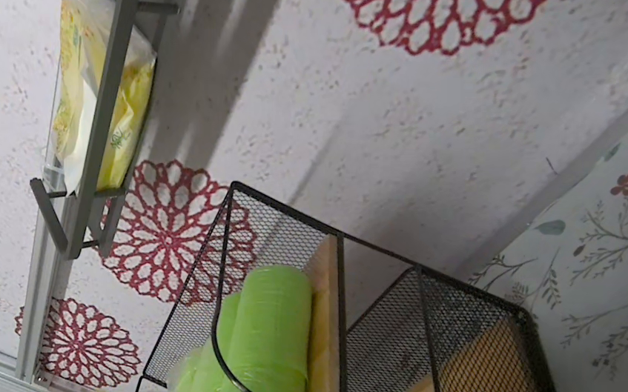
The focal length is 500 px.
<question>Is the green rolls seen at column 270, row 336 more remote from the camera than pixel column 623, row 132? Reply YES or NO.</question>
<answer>NO</answer>
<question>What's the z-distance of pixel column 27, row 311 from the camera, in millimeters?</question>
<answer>605 mm</answer>
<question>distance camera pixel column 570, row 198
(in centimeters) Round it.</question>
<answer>48 cm</answer>
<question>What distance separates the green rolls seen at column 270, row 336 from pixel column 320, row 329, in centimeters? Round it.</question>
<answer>4 cm</answer>
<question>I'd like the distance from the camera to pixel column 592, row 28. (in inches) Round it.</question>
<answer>19 in</answer>
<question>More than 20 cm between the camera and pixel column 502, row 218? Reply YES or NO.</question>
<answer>YES</answer>
